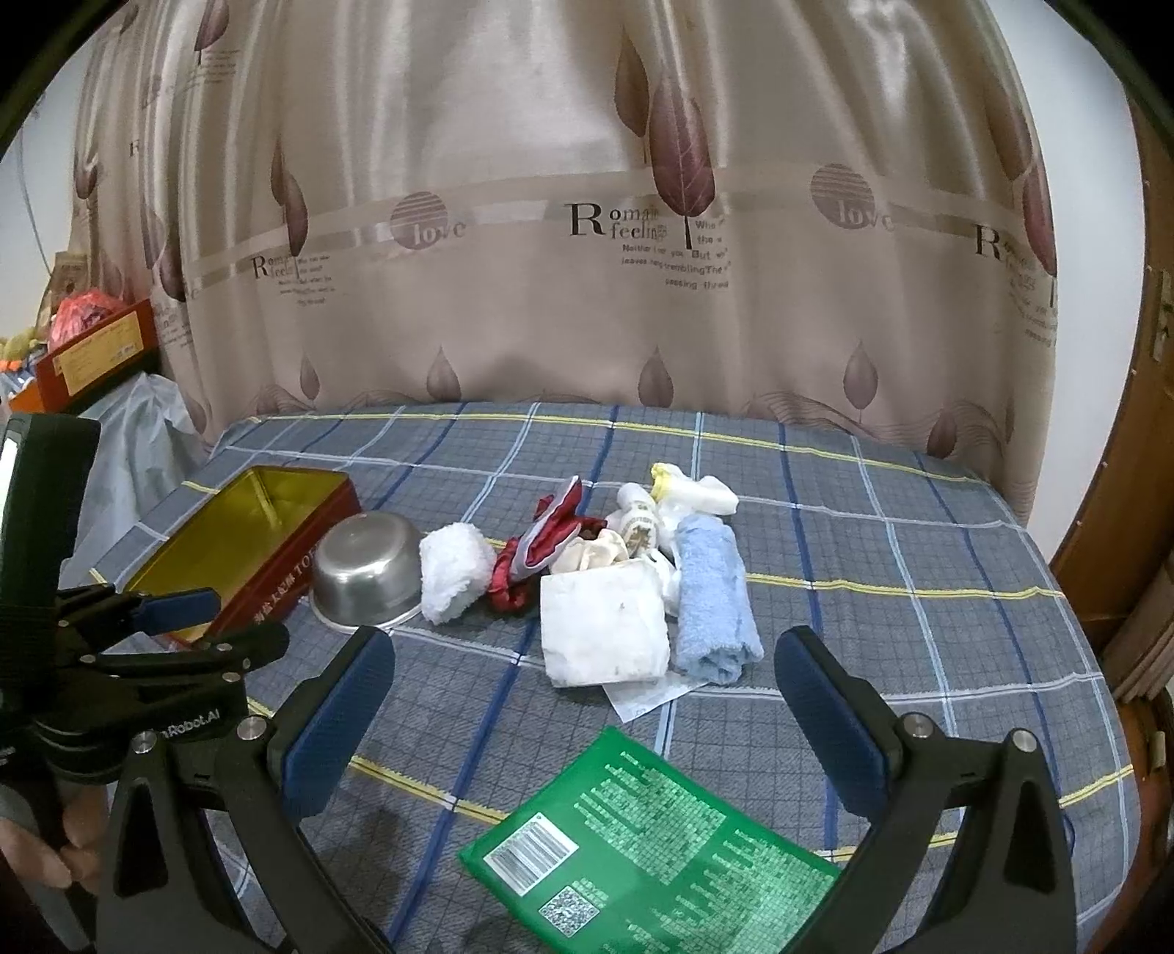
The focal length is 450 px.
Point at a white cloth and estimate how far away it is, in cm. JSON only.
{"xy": [605, 630], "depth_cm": 25.3}
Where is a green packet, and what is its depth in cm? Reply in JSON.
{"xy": [621, 859], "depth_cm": 13.0}
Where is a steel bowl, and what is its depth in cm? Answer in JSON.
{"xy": [368, 558], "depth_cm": 31.6}
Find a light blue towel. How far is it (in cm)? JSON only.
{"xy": [719, 641], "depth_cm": 24.2}
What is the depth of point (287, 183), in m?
0.422
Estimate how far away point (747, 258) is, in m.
0.431
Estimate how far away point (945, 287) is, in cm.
37.8
